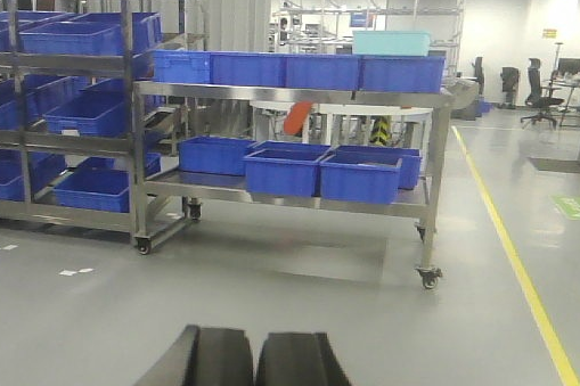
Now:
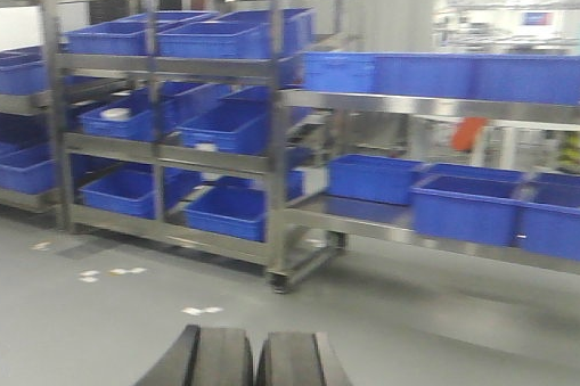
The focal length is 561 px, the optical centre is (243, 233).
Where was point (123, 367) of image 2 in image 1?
[128, 366]
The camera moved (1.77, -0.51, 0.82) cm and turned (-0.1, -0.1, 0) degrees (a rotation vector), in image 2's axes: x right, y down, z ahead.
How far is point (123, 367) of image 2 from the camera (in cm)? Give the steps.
In image 1: (128, 366)
Lens distortion: small
Without the rotation = (128, 366) rotated by (0.1, 0.1, 0) degrees = (129, 365)
Disparity in x = 129 - 123 = 6 px, too small to triangulate
Estimated depth: about 195.8 cm
